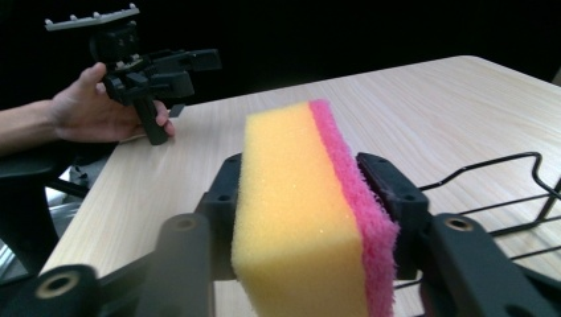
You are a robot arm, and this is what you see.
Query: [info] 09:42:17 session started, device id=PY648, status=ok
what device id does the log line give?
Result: the device id is PY648.
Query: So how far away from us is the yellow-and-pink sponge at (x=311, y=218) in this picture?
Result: 5.4cm.
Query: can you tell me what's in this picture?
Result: a gripper is holding a yellow and pink sponge over a light wooden table, with a black wire rack on the right and a person's hand holding another gripper-like device in the background.
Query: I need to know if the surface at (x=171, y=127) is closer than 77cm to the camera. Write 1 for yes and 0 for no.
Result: 1
